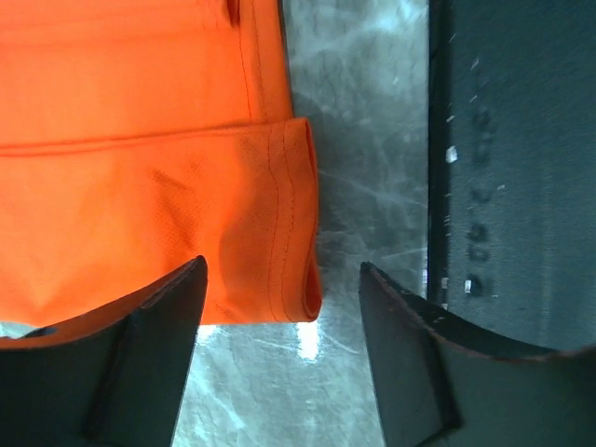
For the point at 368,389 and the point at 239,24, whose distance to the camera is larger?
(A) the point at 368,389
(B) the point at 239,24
(A) the point at 368,389
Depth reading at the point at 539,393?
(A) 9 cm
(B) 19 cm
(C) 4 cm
(C) 4 cm
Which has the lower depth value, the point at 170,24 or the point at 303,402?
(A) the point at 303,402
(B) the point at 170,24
(B) the point at 170,24
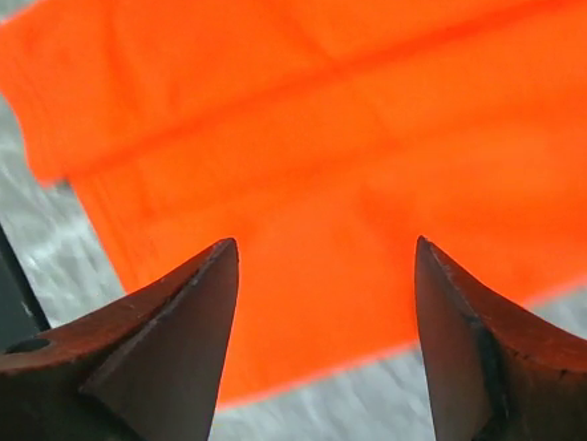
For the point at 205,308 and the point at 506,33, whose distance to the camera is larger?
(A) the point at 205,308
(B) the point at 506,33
(B) the point at 506,33
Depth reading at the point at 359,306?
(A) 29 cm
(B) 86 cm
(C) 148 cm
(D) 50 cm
(A) 29 cm
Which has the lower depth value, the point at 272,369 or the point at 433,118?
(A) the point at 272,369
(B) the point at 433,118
(B) the point at 433,118
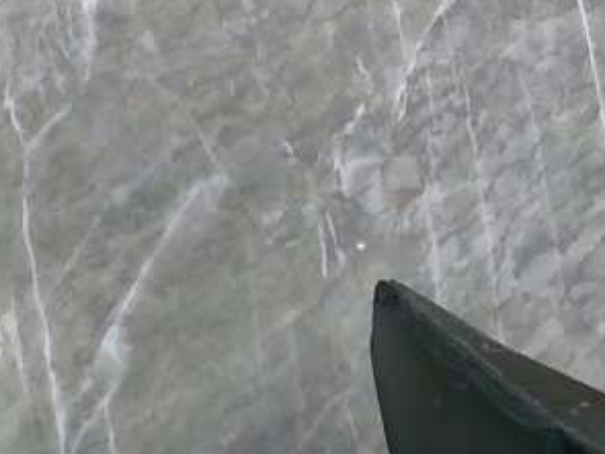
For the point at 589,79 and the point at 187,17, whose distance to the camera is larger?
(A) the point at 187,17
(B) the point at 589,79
(B) the point at 589,79
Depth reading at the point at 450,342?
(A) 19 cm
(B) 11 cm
(B) 11 cm
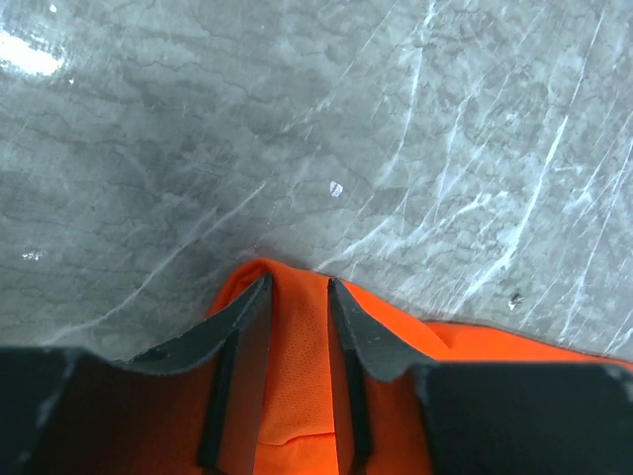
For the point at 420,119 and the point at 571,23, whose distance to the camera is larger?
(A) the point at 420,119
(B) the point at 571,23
(B) the point at 571,23
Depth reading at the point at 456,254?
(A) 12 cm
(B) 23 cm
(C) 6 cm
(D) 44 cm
(B) 23 cm
